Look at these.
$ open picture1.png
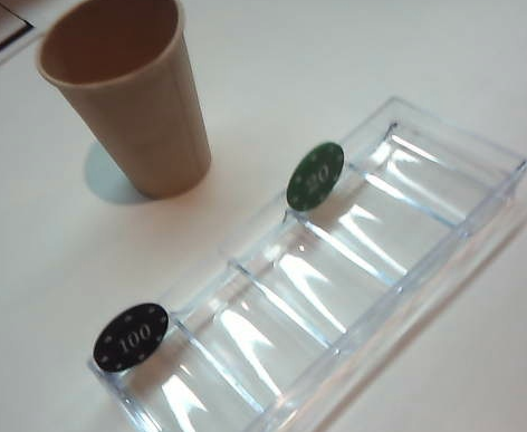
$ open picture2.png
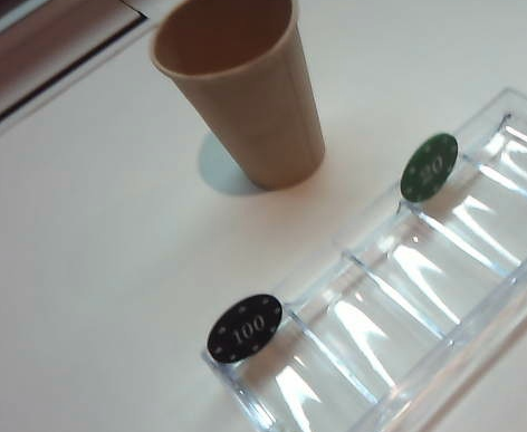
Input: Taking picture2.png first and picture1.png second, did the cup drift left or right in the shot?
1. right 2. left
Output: 2
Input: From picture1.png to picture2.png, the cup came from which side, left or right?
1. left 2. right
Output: 1
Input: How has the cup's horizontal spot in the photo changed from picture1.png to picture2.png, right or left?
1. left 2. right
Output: 2
